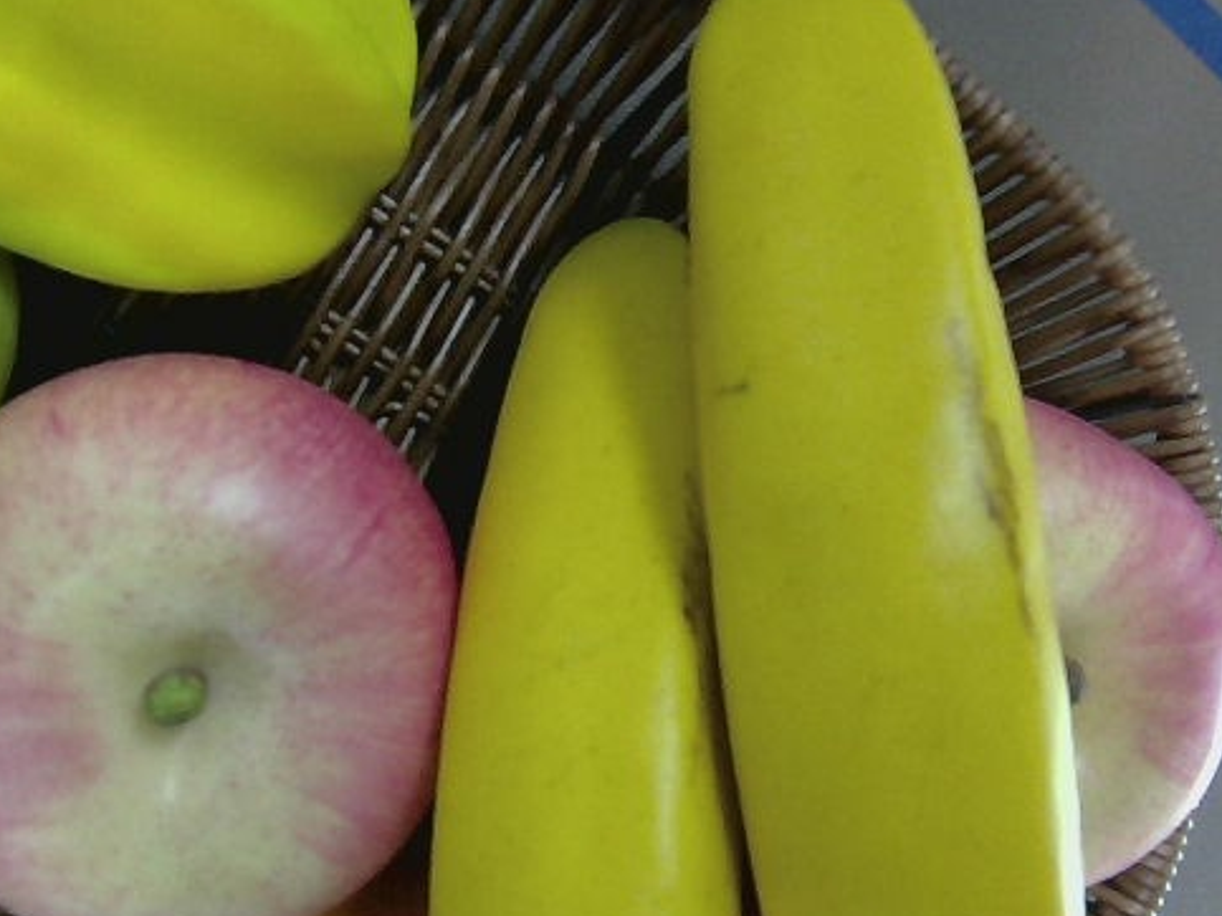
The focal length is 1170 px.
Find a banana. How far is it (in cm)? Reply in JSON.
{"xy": [889, 649], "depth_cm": 13.2}
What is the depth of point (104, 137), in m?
0.151
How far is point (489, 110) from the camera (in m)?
0.216
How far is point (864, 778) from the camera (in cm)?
13.3
